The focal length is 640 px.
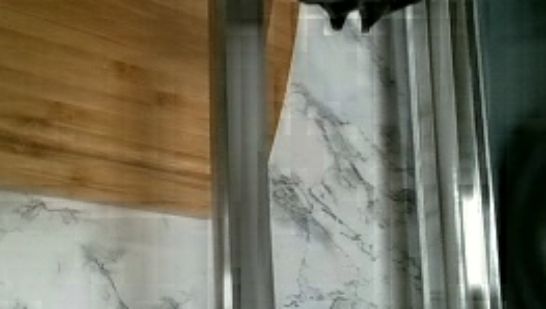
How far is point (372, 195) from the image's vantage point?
350 mm

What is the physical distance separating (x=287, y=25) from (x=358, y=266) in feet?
0.429

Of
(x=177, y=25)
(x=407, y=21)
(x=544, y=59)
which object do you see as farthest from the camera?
(x=544, y=59)

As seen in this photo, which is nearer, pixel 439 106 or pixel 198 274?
pixel 198 274

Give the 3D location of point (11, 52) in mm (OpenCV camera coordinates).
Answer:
(-93, -36, 222)

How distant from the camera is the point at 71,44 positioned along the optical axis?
0.236 m

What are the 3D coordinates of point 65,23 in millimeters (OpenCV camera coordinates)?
(-78, -49, 235)

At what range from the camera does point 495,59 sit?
372mm

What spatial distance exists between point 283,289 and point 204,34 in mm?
126

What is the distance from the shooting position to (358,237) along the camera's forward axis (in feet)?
1.118

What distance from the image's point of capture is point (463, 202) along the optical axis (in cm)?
32.6

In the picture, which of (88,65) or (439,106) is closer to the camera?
(88,65)

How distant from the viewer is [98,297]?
253mm

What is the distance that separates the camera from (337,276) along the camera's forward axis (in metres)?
0.329

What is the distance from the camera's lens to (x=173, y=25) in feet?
0.861

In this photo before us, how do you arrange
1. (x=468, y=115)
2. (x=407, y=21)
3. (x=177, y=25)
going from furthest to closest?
(x=407, y=21)
(x=468, y=115)
(x=177, y=25)

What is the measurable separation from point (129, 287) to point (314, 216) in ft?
0.342

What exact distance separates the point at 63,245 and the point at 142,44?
0.278ft

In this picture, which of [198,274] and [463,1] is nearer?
[198,274]

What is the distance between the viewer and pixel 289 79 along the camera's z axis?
325 mm

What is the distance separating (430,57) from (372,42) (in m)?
0.037

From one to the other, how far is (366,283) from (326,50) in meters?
0.124

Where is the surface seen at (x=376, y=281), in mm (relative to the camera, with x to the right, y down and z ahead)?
(55, 67, 345)
